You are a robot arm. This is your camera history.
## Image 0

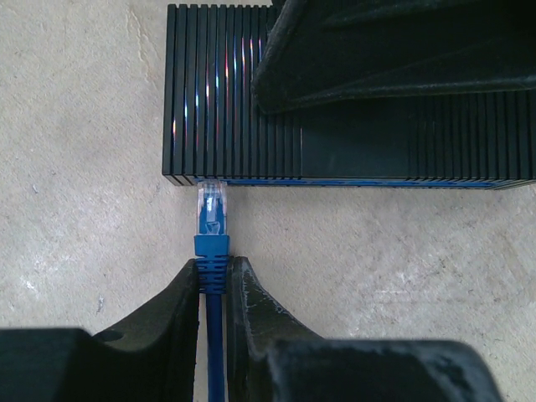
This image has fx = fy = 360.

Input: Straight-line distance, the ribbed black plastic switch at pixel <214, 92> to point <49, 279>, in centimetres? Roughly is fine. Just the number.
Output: 11
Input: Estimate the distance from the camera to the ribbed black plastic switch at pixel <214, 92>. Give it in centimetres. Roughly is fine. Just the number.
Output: 13
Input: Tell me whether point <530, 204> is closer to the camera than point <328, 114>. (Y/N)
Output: N
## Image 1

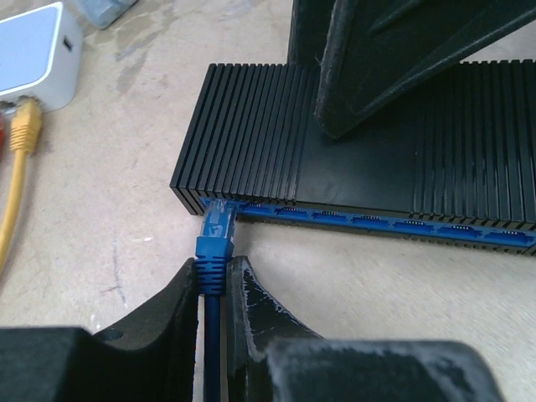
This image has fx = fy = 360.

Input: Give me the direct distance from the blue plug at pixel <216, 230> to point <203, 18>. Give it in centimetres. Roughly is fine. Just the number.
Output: 15
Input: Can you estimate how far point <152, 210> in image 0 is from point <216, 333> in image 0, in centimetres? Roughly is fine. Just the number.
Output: 6
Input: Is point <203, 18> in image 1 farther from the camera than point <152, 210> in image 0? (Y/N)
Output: Y
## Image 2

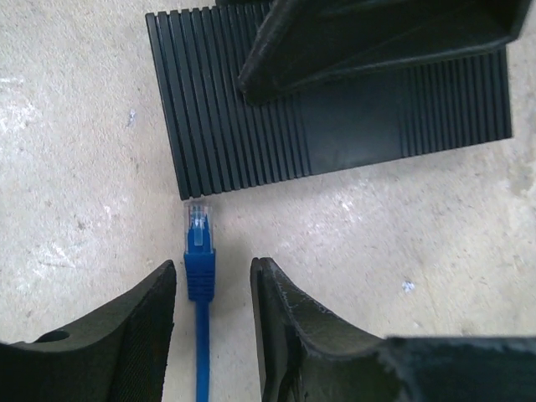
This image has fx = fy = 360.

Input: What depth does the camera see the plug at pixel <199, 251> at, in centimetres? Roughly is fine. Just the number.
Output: 15
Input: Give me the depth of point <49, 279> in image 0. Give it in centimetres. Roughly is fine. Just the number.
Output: 15
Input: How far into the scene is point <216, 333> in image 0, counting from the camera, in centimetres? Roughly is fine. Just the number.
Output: 13
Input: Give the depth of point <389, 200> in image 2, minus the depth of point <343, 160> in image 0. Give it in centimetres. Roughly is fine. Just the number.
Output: 5
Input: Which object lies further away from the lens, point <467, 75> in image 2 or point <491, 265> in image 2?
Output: point <491, 265> in image 2
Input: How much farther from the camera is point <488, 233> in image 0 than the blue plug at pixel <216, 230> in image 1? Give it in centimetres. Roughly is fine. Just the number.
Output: 2
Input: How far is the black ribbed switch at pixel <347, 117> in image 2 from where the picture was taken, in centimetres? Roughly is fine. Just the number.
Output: 14
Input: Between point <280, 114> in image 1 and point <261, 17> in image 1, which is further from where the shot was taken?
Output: point <261, 17> in image 1
